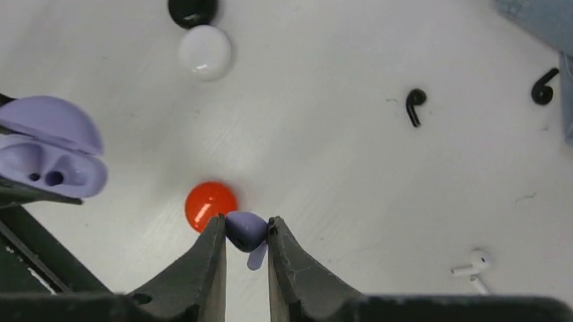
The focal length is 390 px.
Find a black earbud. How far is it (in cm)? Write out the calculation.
Position in the image: (542, 91)
Opposite edges: (539, 104), (547, 72)
Size in pixels = √((547 - 539)² + (104 - 72)²) = 33 px
Real size ≈ 2.7 cm
Depth = focal length × real size / size in pixels = 390 × 2.7 / 33 = 31.9 cm
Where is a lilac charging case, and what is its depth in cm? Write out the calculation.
Position in the image: (49, 156)
Opposite edges: (37, 188), (62, 99)
Size in pixels = √((62 - 37)² + (188 - 99)²) = 92 px
Real size ≈ 4.1 cm
Depth = focal length × real size / size in pixels = 390 × 4.1 / 92 = 17.4 cm
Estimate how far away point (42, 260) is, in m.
0.40
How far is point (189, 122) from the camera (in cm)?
37.4
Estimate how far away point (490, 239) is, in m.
0.32
